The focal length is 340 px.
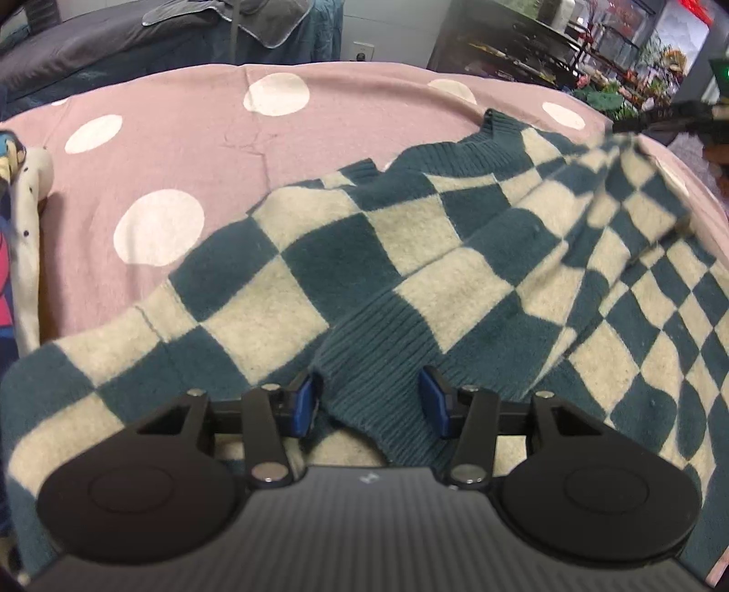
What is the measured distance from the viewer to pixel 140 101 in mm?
258

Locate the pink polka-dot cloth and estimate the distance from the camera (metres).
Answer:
(192,150), 0.228 metres

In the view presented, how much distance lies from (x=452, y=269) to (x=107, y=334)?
17.2 cm

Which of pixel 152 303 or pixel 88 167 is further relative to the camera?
pixel 88 167

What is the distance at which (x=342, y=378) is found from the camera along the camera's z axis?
0.440ft

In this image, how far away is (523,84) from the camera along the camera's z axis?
41.7 centimetres

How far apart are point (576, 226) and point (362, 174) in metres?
0.16

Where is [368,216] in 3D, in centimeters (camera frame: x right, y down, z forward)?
(0.2, -4.3, 18.5)

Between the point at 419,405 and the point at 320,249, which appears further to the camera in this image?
the point at 320,249

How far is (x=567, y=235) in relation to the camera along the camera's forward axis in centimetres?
19.7

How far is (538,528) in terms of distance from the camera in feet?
0.13

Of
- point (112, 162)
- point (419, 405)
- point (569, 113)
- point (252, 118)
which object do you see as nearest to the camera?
point (419, 405)

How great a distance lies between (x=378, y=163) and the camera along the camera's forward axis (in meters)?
0.25

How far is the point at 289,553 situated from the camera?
1.54 inches

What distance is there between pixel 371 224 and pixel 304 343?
0.07 metres

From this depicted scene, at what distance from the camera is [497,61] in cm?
67.6

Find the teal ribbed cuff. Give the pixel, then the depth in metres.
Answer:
(374, 387), 0.135 metres

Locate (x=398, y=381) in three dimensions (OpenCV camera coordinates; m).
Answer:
(0.014, 0.037, 0.138)

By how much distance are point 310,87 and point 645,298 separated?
36.8 cm
